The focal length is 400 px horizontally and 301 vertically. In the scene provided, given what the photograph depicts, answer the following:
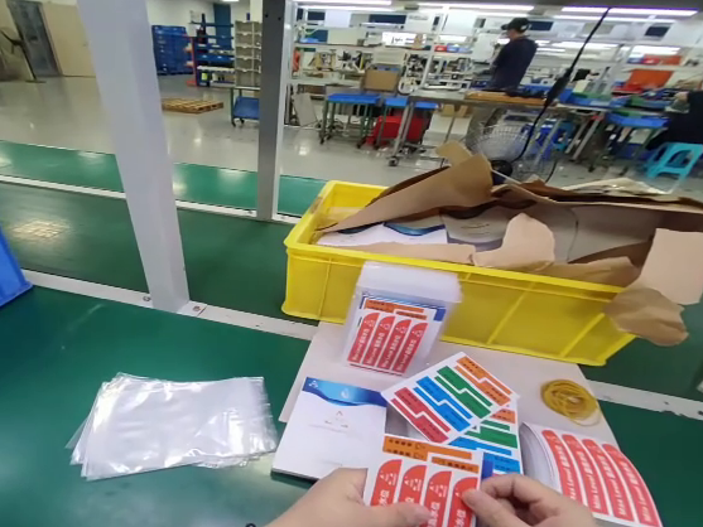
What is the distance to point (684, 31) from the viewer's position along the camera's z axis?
3.818 m

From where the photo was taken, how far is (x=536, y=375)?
1.776ft

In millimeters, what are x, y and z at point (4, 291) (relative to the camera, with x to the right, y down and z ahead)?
(-521, 54, 519)

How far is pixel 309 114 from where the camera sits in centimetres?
526.9

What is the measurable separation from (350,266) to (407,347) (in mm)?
151

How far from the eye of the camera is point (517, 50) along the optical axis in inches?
133.48

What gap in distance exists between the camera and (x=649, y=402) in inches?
21.49

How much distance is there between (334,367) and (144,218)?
335mm

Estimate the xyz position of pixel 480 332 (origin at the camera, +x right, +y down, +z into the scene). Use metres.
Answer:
(0.176, 0.130, 0.583)

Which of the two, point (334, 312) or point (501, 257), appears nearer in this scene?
point (501, 257)

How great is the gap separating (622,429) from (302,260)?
46.1cm

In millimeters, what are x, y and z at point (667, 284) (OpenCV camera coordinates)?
(295, 28, 425)

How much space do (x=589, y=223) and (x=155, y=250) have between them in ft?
1.947

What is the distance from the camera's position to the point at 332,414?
1.351ft

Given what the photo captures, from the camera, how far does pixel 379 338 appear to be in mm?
485

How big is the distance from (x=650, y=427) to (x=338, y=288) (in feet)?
1.398

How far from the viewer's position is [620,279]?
513 mm

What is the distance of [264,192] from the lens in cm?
88.3

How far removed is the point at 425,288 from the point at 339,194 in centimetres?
40.2
